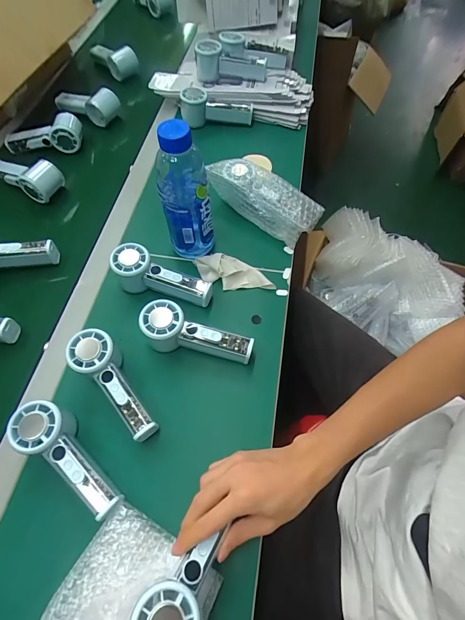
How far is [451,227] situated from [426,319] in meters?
0.952

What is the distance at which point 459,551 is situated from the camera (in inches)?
10.78

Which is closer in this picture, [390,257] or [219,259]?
[219,259]

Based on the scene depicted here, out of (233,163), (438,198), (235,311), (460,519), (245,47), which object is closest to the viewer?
(460,519)

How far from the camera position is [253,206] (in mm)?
553

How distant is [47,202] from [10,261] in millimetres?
146

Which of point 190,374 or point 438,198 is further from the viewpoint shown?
point 438,198

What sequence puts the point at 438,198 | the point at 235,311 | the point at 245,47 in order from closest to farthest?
1. the point at 235,311
2. the point at 245,47
3. the point at 438,198

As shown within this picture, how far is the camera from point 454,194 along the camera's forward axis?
4.784ft

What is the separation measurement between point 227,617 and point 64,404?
12.00 inches

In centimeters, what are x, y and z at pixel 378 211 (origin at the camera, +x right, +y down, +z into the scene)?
(71.3, -48.2, 162.0)

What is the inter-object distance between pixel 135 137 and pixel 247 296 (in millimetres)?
553

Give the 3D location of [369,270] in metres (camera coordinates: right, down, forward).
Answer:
(0.355, -0.103, 0.860)

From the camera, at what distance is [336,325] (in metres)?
0.628

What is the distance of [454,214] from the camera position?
4.944ft

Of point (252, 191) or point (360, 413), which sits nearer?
point (360, 413)

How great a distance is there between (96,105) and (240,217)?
0.412m

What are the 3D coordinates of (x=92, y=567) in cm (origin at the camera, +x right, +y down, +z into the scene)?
(-14.2, 26.1, 33.7)

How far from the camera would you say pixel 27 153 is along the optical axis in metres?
0.690

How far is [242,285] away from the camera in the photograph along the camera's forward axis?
0.526 meters

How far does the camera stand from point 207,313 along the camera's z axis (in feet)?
1.678

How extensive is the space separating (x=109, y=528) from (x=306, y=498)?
0.693ft

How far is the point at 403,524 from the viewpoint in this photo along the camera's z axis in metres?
0.373
